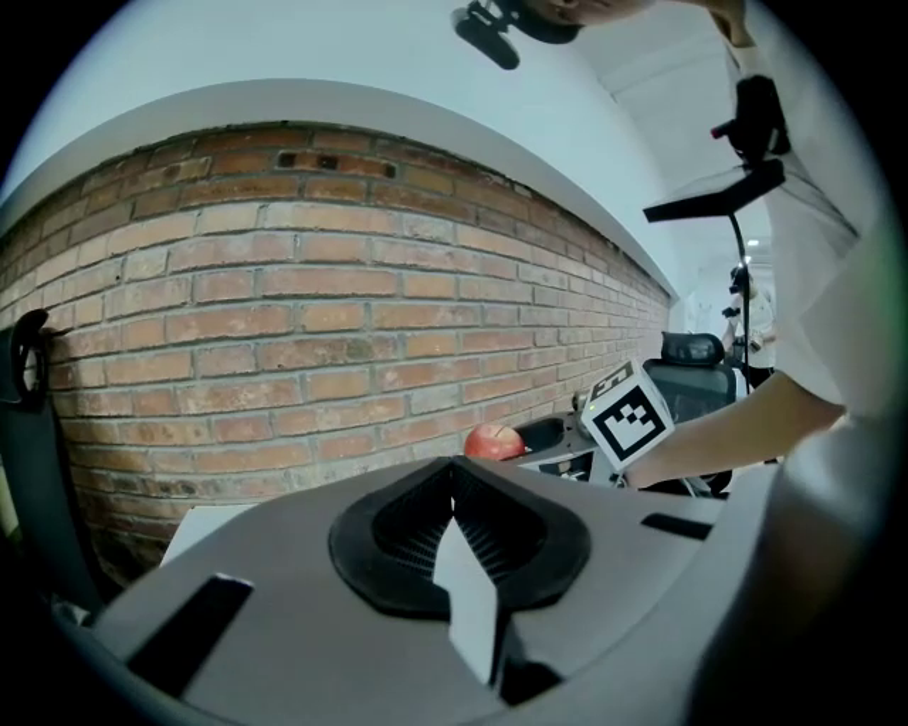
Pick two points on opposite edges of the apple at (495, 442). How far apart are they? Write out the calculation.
Physical span ≈ 7.3 cm
Edge pixels: (464, 442), (524, 442)
Apparent span = 524 - 464 = 60 px
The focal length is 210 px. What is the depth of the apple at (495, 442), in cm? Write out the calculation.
Depth = focal length · physical span / apparent span = 210 · 7.3 / 60 = 25.6 cm
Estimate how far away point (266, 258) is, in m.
0.256
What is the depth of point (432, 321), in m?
0.416
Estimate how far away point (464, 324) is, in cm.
45.5
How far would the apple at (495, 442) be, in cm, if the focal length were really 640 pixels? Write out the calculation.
Depth = focal length · physical span / apparent span = 640 · 7.3 / 60 = 77.9 cm
